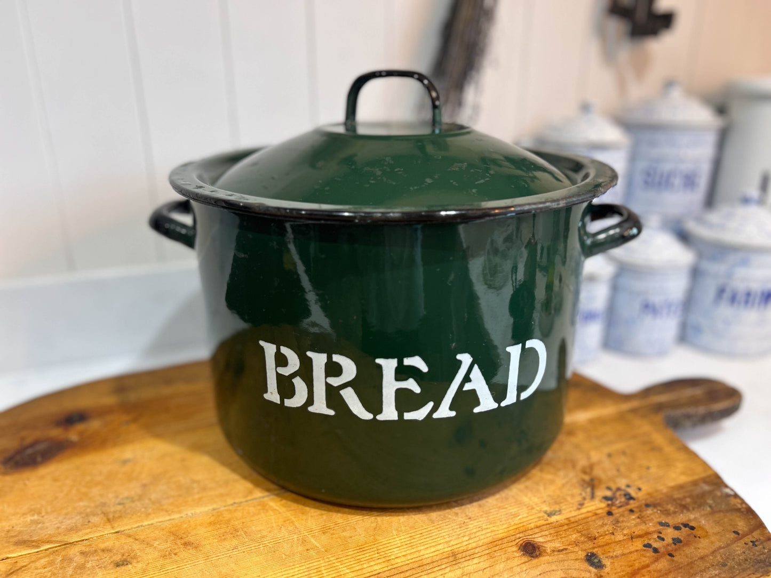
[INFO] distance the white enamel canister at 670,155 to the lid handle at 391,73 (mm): 503
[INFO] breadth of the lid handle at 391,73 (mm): 67
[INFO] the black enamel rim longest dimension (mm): 279
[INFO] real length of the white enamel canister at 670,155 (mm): 166
